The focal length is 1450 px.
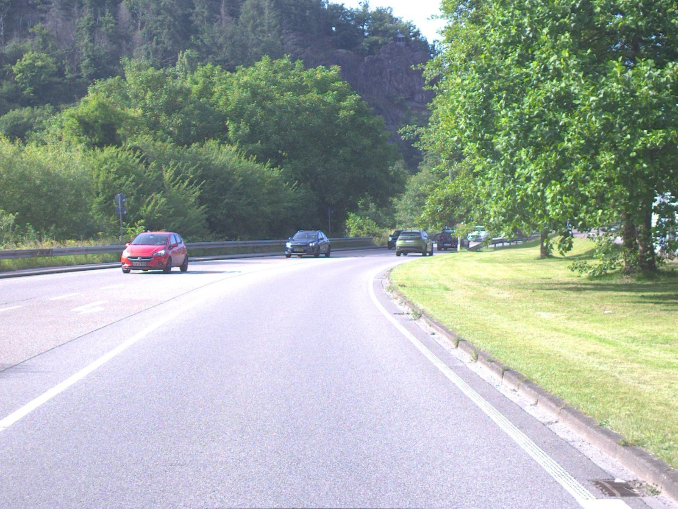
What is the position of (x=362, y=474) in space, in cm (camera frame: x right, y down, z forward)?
(15, 139, 924)

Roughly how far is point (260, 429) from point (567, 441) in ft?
7.72

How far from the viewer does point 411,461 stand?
965 cm

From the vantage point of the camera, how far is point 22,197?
66.3m

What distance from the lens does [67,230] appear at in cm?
6408

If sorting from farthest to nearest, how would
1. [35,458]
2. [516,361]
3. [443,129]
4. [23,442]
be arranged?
[443,129]
[516,361]
[23,442]
[35,458]

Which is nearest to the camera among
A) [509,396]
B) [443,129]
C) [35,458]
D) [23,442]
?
[35,458]

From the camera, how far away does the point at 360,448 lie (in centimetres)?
1034

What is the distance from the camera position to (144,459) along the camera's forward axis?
979 centimetres

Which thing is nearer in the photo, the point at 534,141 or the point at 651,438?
the point at 651,438

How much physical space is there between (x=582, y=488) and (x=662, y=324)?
14736 mm

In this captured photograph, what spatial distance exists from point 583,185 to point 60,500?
17.8 meters

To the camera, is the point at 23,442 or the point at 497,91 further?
the point at 497,91

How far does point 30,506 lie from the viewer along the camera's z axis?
8154mm

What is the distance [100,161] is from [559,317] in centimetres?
5462

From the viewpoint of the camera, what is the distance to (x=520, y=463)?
9588mm

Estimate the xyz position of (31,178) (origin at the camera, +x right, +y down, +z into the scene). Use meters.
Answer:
(-13.80, -3.38, 64.94)

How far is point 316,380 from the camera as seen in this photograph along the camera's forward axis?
1509cm

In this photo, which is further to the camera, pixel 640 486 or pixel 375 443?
pixel 375 443

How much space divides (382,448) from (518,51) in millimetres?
18017

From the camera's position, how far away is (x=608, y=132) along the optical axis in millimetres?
25125

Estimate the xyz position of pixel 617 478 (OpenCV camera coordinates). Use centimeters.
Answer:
(175, 140, 915)

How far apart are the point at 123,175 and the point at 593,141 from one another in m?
53.0
